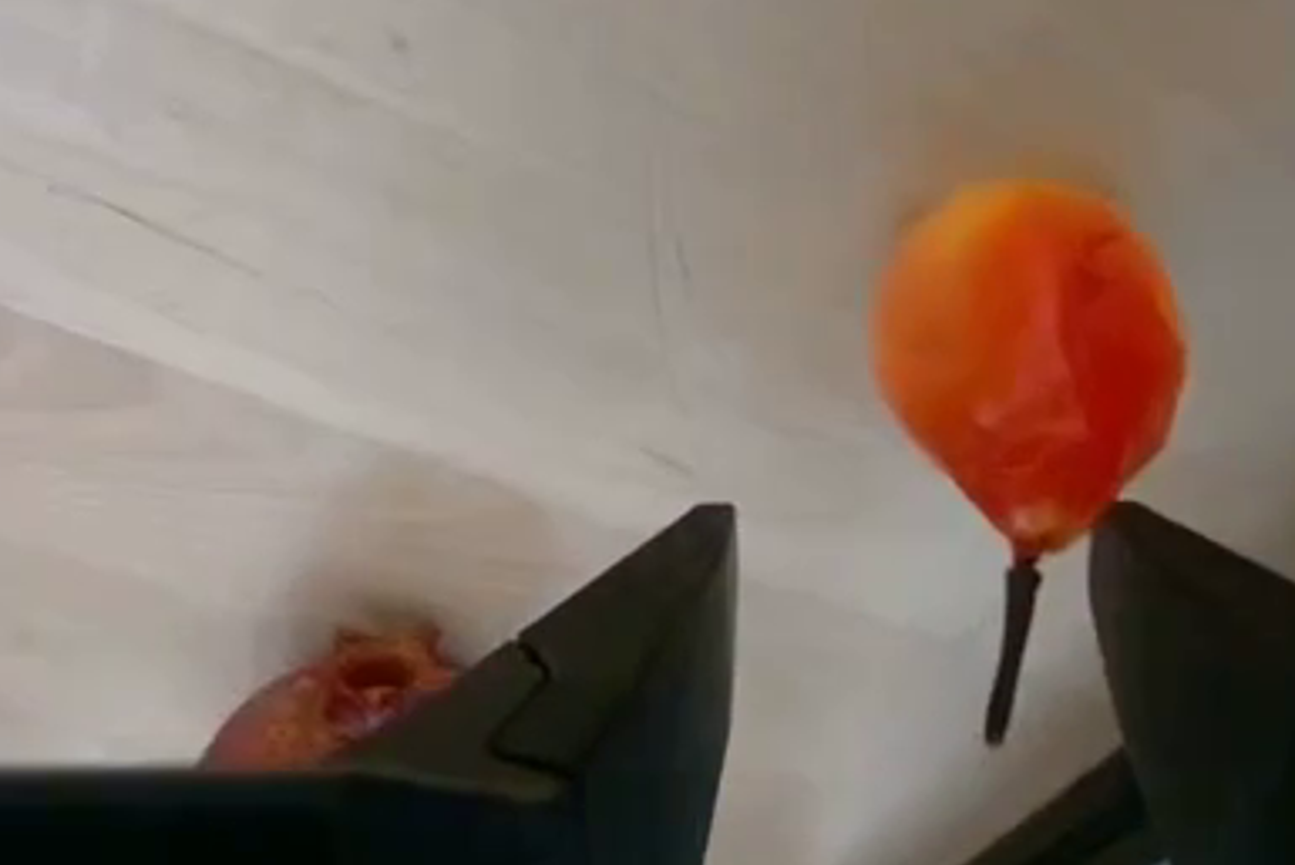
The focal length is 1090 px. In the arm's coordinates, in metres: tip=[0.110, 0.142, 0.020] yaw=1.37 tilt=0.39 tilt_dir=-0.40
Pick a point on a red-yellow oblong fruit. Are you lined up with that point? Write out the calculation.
Red-yellow oblong fruit: pixel (1027, 324)
Going straight down, the gripper lands at: (914, 391)
Error right in the image ~ 0.008 m
Error up in the image ~ 0.026 m
Image right, in the arm's axes = (cos(yaw), sin(yaw)) = (cos(1.37), sin(1.37)) = (0.199, 0.980)
Image up, in the arm's axes = (-sin(yaw), cos(yaw)) = (-0.980, 0.199)
Move = error right * image right + error up * image up = 0.008 * (0.199, 0.980) + 0.026 * (-0.980, 0.199) = (-0.024, 0.013) m
New position = tip + move = (0.110, 0.142) + (-0.024, 0.013) = (0.086, 0.155) m
Length of the move = sqrt((-0.024)**2 + 0.013**2) = 0.027 m
Lined up (within 0.02 m)? 0.027 >= 0.02, so no
